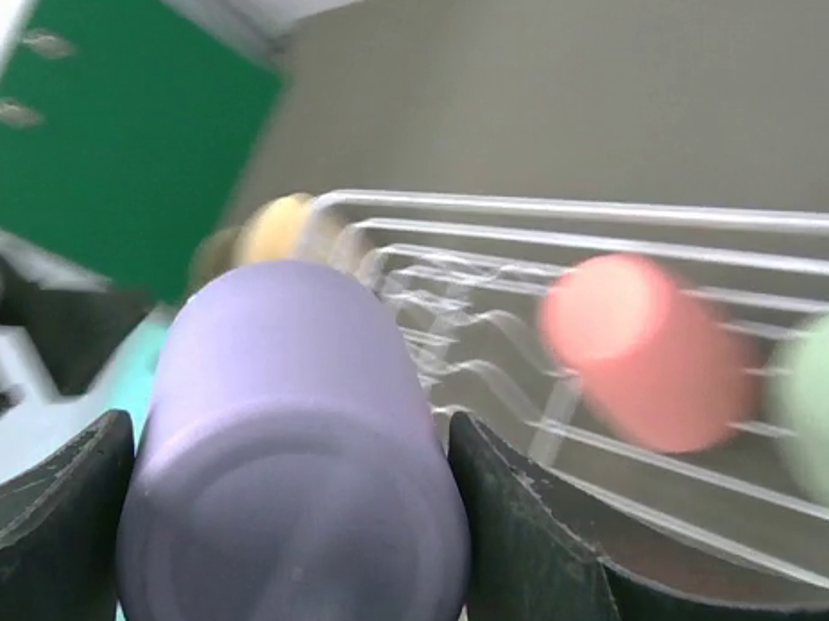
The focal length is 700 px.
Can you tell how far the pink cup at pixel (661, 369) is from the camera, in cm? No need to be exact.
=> It's 30 cm away.
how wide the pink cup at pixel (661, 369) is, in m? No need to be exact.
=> 0.07 m, roughly.
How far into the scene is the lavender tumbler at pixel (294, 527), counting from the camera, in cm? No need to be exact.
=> The depth is 11 cm.
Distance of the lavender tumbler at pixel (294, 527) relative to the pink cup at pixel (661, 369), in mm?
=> Around 244 mm.
